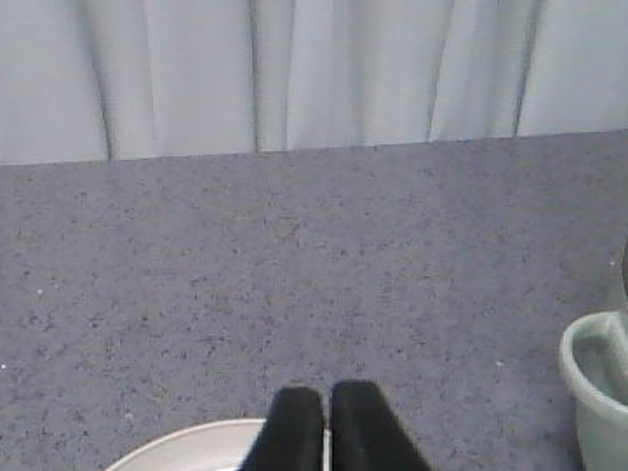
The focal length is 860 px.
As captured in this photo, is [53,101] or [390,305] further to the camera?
[53,101]

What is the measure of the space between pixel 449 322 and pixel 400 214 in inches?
5.24

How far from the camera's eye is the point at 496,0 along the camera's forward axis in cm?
71.4

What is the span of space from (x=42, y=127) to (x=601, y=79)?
492 millimetres

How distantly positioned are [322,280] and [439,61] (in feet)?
0.814

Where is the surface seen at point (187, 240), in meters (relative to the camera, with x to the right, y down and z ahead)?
(-0.097, 0.004, 0.662)

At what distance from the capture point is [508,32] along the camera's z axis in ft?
2.435

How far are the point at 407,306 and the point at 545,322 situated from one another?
9.3 cm

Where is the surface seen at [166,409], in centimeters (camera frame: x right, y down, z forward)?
(-8.8, 10.4, 51.9)

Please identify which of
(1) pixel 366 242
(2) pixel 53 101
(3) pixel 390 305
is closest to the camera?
(3) pixel 390 305

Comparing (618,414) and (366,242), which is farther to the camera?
(366,242)

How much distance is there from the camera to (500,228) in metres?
0.674

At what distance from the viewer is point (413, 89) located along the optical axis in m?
0.767

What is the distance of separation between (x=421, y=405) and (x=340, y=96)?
32.5cm

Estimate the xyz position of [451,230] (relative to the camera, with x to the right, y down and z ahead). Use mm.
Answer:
(108, -4, 672)

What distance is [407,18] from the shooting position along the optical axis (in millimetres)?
729

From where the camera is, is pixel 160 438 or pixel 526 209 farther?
pixel 526 209

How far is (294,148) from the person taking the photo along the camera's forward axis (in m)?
0.776

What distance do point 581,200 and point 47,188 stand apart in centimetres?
44.3

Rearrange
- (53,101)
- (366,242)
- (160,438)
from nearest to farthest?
(160,438)
(366,242)
(53,101)

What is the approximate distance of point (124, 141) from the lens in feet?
2.505

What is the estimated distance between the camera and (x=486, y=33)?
72.8cm

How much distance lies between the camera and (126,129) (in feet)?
2.490
